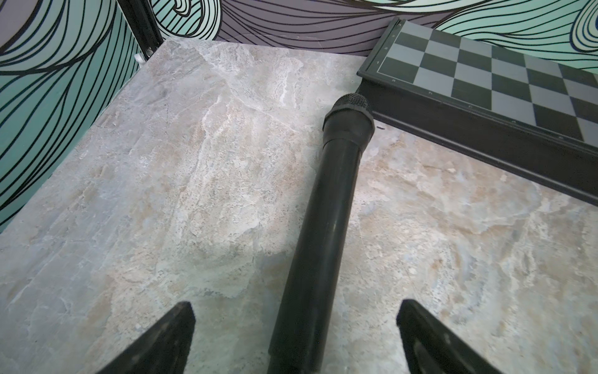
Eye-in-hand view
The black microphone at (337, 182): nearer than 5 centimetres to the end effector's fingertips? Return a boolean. false
